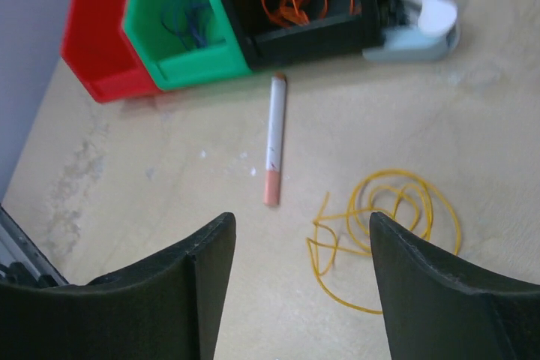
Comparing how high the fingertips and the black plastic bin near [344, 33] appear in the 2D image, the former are lower.
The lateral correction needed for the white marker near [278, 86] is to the left.
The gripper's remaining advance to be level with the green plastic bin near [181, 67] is 21.0 cm.
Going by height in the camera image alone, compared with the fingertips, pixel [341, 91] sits higher.
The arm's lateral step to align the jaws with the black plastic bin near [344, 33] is 3.1 cm right.
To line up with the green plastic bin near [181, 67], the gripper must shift left.
